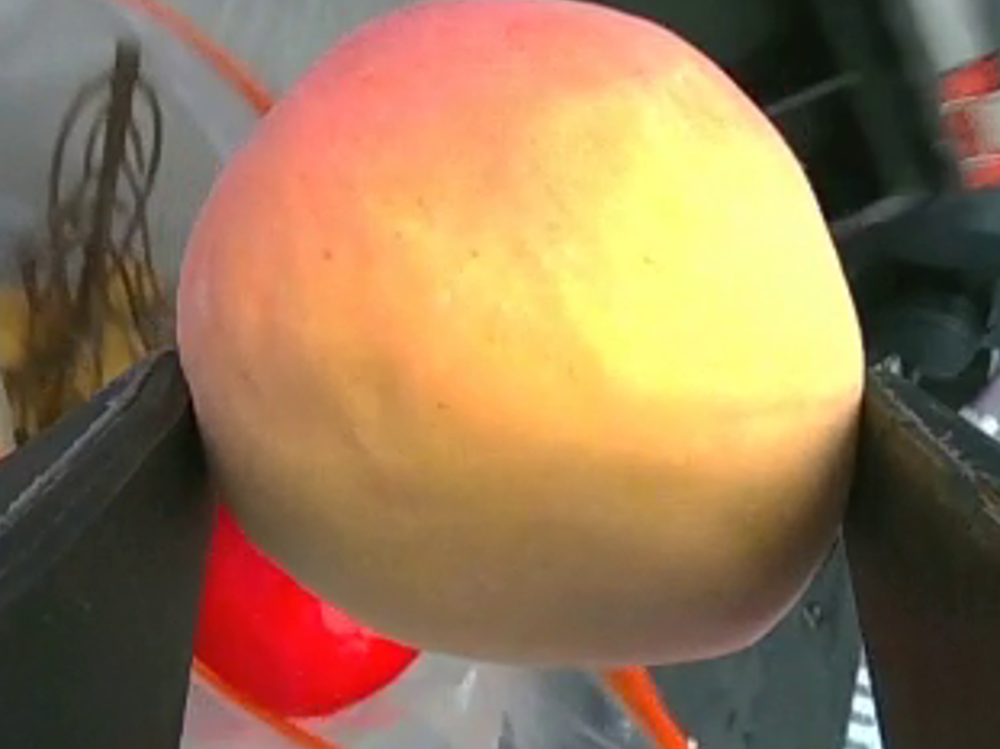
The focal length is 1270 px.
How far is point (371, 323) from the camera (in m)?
0.12
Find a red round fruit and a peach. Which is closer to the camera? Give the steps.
Red round fruit: pixel (278, 641), depth ≈ 34.7 cm
Peach: pixel (522, 332), depth ≈ 11.8 cm
Compare the depths: 11.8 < 34.7
Closer to the camera: peach
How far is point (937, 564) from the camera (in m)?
0.11
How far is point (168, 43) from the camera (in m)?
0.44
